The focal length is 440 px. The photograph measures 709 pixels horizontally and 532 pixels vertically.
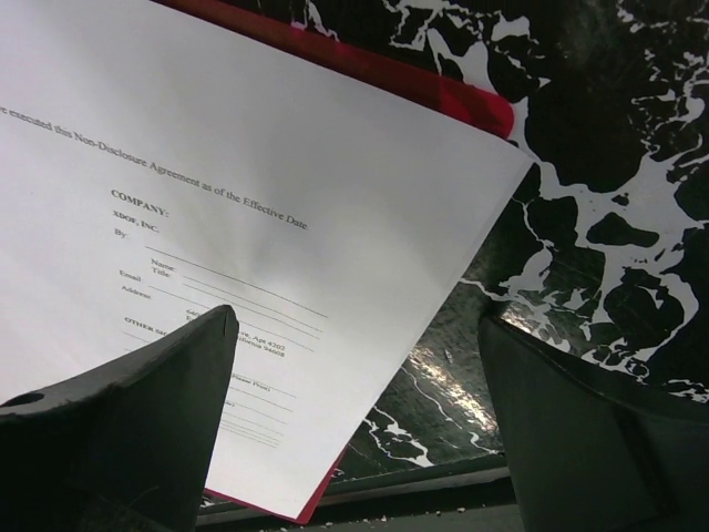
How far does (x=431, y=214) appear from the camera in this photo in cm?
12.7

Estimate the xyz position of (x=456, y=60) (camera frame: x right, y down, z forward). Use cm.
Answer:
(2.3, -4.9, 10.1)

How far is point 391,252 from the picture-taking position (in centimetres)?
13.8

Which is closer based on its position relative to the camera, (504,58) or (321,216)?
(504,58)

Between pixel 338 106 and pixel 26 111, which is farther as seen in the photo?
pixel 26 111

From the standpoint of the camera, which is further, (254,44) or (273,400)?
(273,400)

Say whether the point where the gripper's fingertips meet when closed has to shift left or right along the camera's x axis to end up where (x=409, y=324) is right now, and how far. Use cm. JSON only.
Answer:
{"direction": "right", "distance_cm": 2.0}

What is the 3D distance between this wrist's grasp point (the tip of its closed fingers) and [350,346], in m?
0.025

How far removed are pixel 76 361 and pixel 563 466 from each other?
0.240 meters

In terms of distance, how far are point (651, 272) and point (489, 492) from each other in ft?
0.527

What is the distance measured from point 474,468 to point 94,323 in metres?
0.198

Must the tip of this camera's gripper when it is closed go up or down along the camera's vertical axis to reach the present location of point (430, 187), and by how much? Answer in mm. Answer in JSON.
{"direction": "up", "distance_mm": 43}

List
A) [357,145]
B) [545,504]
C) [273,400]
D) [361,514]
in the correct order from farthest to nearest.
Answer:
[361,514] → [273,400] → [357,145] → [545,504]

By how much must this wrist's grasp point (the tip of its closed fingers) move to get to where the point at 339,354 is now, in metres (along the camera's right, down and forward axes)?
(-0.006, 0.014, 0.027)

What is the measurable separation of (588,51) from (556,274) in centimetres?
6.3

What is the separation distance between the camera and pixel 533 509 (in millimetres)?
105

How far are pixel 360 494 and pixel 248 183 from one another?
8.53 inches

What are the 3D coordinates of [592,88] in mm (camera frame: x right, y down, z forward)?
(53, -42, 98)

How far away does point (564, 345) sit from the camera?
0.491 ft

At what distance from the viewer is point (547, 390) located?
0.097m

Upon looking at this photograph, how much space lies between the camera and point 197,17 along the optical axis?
4.19 inches

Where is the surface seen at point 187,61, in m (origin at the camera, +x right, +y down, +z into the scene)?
(-0.045, -0.055, 0.114)

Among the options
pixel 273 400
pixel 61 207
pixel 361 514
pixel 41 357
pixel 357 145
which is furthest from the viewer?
pixel 361 514

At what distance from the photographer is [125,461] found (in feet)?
0.266

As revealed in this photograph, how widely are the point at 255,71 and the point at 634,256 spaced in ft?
0.381

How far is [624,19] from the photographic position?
0.292 ft

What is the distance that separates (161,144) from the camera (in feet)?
0.430
